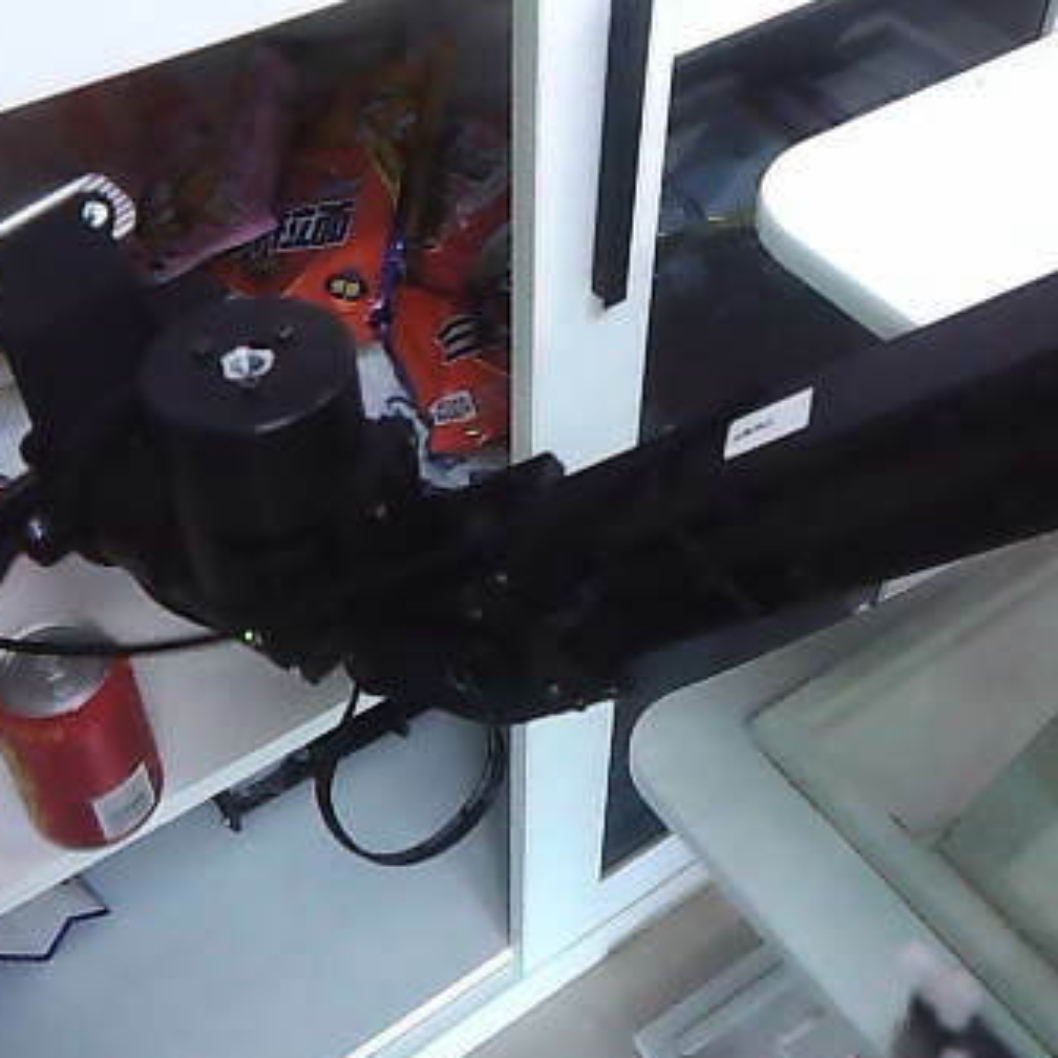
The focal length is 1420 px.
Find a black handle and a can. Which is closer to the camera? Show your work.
Black handle: pixel (628, 1), depth: about 53.6 cm
Can: pixel (67, 716), depth: about 62.5 cm
Depths: 53.6 < 62.5
Closer: black handle
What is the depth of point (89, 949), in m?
1.082
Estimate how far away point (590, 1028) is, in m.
1.108
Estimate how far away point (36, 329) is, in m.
0.443
